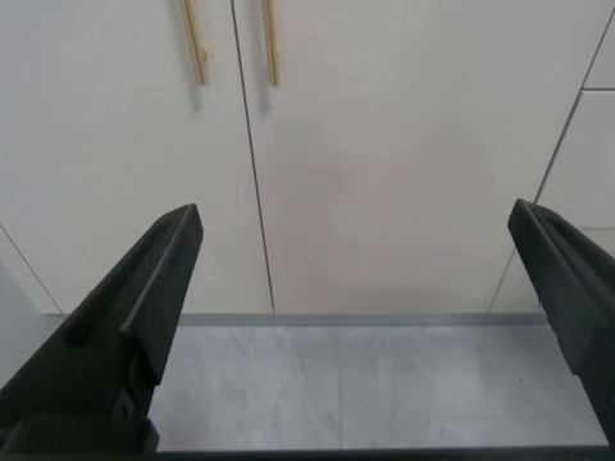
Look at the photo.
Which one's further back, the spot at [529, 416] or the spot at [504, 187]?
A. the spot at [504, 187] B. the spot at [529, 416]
B
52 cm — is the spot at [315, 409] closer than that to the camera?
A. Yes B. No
B
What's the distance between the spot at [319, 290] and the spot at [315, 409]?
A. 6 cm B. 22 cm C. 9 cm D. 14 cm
B
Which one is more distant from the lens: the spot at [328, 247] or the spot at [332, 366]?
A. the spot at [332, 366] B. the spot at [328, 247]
A
